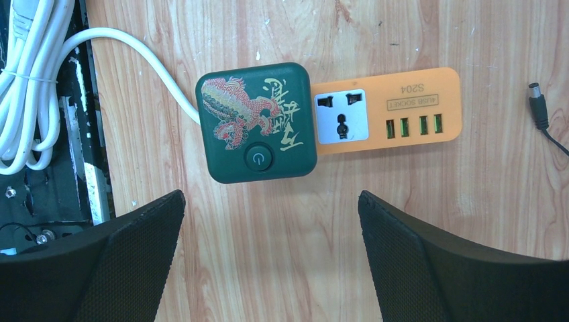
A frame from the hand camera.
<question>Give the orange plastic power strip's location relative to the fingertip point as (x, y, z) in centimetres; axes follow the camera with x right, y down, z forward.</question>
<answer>(9.0, -5.7, 4.2)</answer>
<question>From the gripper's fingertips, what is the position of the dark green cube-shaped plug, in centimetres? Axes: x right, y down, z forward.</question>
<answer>(-0.7, -4.8, -1.1)</answer>
